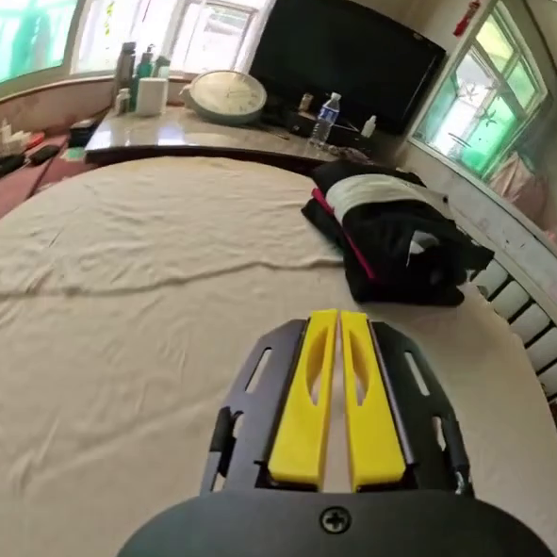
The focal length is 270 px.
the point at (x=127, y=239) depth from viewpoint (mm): 432
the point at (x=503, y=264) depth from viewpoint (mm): 827
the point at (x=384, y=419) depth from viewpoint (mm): 65
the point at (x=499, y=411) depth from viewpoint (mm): 322
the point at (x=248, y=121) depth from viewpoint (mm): 1058
